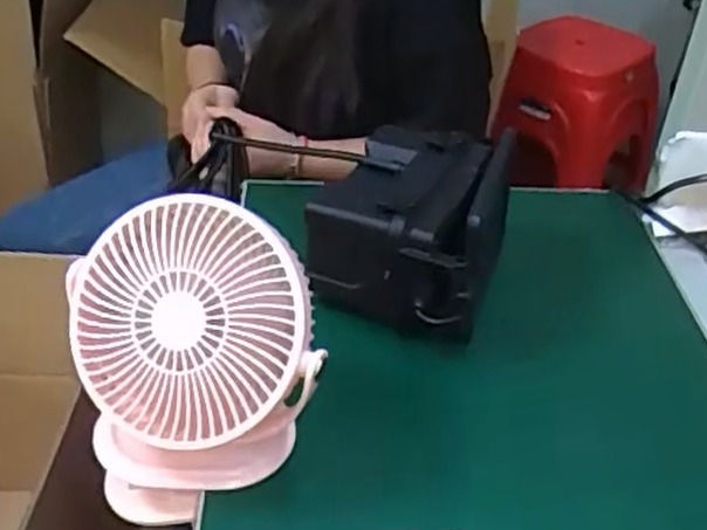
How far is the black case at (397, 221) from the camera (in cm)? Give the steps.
Opposite edges: (412, 131), (412, 334)
Real size: about 16.9 cm
Size in the image = 334 - 131 = 203 px
Focal length: about 850 px
Depth = focal length * real size / size in the image = 850 * 16.9 / 203 = 70.8 cm
